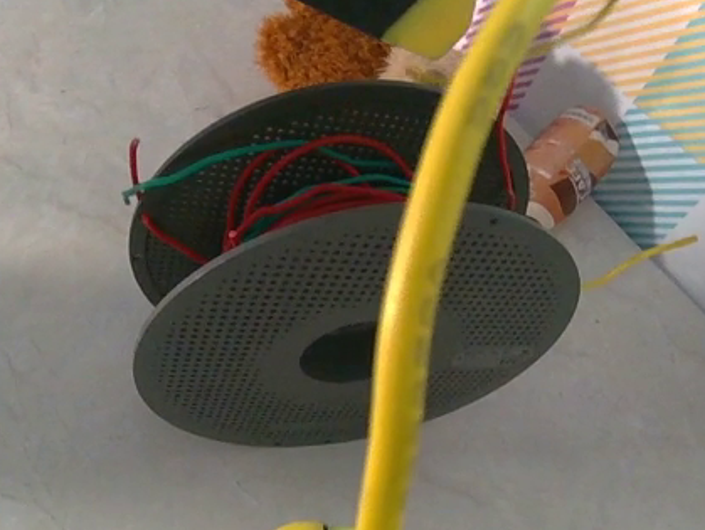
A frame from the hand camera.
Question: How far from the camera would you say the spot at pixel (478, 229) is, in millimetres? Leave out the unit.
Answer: 236

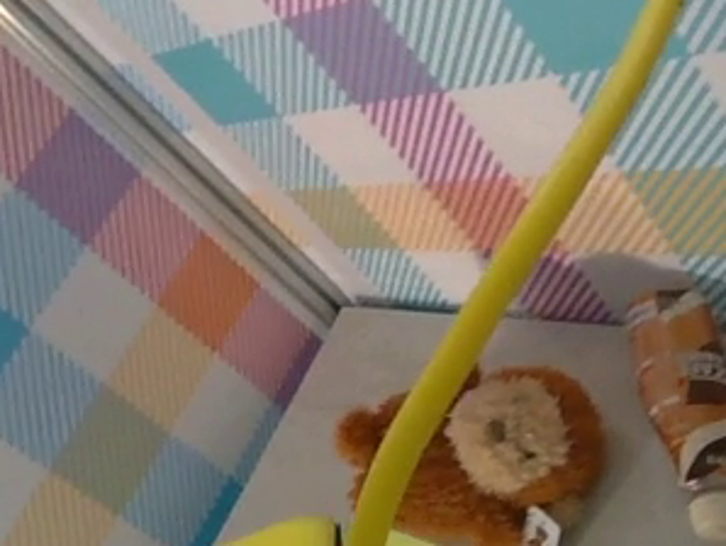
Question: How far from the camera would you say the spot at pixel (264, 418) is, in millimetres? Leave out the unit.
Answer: 988

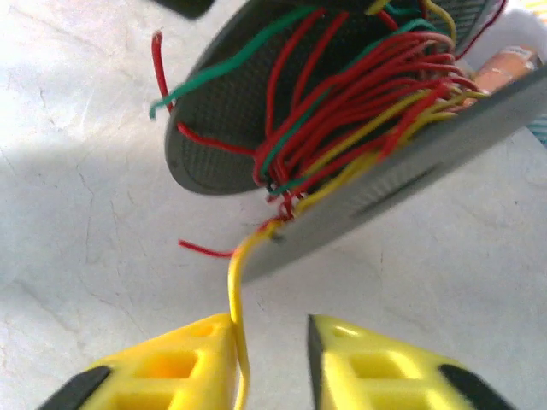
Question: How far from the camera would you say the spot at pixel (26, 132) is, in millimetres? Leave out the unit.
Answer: 310

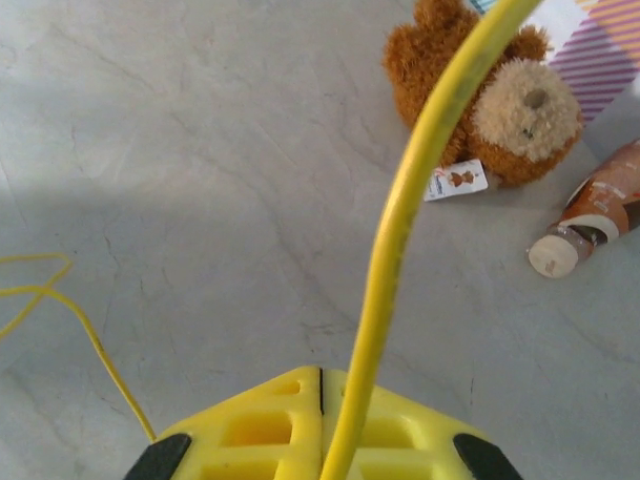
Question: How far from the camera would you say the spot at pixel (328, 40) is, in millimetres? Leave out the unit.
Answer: 453

